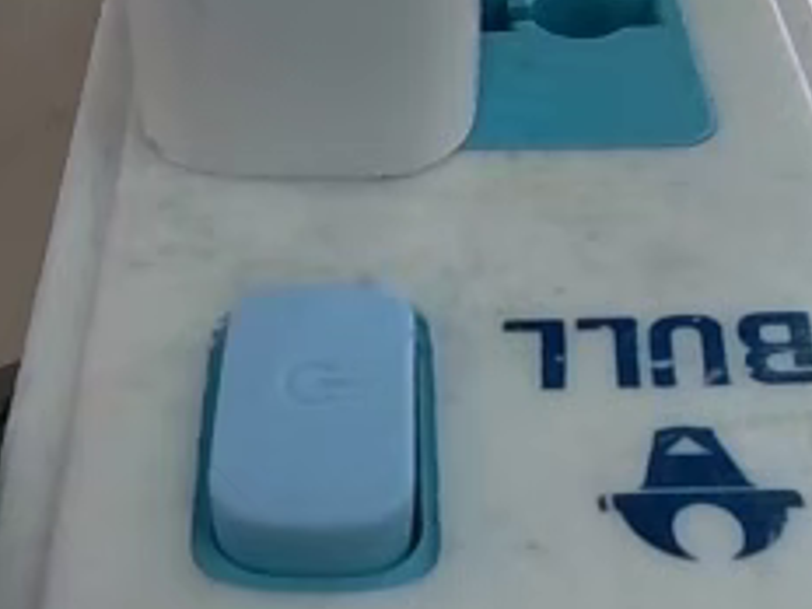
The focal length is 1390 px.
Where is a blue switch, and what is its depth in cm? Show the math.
Pixel: (313, 470)
Edge pixels: (208, 435), (421, 435)
Size in the image = 421 - 208 = 213 px
Physical size ≈ 1.1 cm
Depth = focal length * physical size / size in the image = 1390 * 1.1 / 213 = 7.2 cm
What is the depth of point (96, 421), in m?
0.079
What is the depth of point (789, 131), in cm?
9.6
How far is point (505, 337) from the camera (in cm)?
8.3
